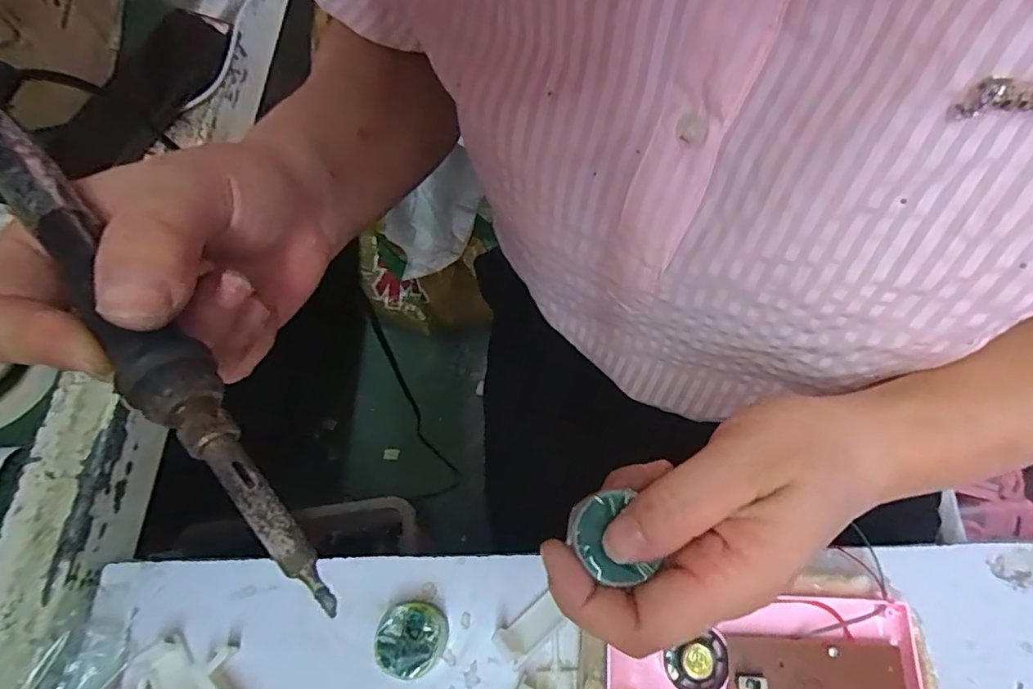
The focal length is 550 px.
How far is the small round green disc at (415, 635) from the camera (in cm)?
27.5
